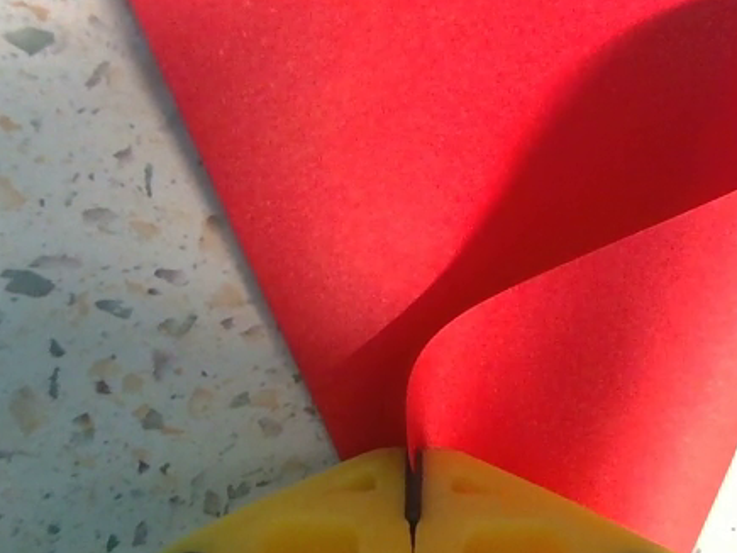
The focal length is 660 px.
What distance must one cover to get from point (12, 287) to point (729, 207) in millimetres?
102

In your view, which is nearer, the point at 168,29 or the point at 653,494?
the point at 168,29

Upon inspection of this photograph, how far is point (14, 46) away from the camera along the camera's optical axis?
7.1 cm

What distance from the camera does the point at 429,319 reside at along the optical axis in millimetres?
90

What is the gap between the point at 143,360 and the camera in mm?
81

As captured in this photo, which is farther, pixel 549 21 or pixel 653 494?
pixel 653 494

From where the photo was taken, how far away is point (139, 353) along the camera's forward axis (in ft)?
0.267

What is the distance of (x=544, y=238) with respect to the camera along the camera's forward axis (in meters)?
0.094

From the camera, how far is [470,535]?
0.068 m

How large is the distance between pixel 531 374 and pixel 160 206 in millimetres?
56

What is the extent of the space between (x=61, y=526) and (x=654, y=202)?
0.092 metres

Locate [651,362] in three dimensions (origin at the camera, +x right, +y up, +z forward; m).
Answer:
(0.044, -0.013, 0.101)

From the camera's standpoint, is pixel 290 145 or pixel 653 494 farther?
pixel 653 494

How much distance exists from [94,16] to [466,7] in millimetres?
45

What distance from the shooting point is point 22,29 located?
70 millimetres

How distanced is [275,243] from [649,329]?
5.9 cm

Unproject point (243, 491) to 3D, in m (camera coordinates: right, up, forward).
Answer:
(-0.016, -0.028, 0.089)

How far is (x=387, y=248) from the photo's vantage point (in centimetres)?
8.7

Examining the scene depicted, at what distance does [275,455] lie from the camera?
0.293ft

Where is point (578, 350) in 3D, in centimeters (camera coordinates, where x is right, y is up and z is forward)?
(3.1, -1.1, 9.7)

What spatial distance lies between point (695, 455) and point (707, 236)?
38 millimetres
